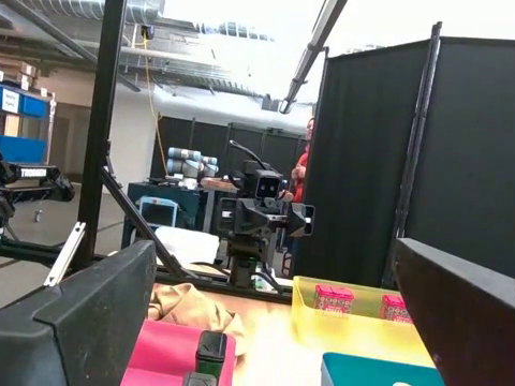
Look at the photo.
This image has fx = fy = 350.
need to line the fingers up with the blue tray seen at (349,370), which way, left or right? Right.
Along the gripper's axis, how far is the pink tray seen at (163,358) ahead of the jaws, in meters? Roughly 0.244m.
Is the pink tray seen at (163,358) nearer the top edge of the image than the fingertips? No.
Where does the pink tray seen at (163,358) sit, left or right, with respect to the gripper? Left.
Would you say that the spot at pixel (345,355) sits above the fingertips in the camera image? No.
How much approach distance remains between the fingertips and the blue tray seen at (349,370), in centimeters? Roughly 23.1cm.
